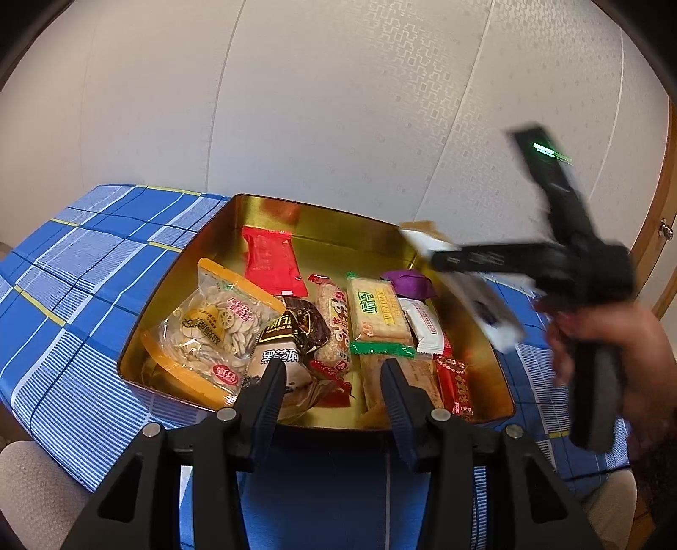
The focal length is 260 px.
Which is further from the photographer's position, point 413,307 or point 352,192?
point 352,192

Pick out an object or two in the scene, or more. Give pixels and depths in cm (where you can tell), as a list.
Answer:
- green-edged cracker pack [378,313]: 23.7 cm
- gold tin box [237,211]: 31.5 cm
- blue plaid cloth [85,270]
- red packet [271,262]: 26.0 cm

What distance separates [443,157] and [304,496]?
0.48 meters

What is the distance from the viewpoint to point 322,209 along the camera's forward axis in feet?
1.08

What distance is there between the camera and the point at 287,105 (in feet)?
1.08

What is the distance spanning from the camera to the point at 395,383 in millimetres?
94

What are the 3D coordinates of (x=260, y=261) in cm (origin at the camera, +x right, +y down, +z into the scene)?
(-7.4, -3.5, 25.7)

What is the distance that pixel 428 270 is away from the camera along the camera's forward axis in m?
0.34

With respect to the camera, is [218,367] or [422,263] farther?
[422,263]

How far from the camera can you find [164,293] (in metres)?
0.16

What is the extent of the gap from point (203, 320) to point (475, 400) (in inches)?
9.30

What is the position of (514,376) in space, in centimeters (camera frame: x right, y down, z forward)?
(22.3, 9.9, 25.3)

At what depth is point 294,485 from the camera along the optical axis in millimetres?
130

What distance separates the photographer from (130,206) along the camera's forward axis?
1.053ft

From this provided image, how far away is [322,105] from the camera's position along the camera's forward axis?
329mm

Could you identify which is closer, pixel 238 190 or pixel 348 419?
pixel 348 419

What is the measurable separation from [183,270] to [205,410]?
129mm

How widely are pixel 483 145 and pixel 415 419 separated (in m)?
0.46
